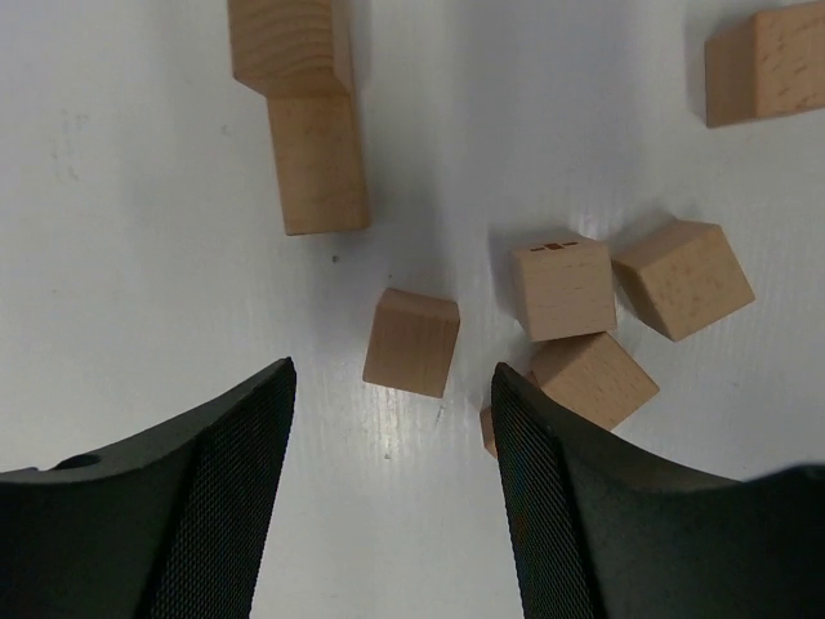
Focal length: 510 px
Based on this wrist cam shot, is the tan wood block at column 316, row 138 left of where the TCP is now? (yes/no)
yes
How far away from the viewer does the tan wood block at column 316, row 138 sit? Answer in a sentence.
It's 17.4 cm away.
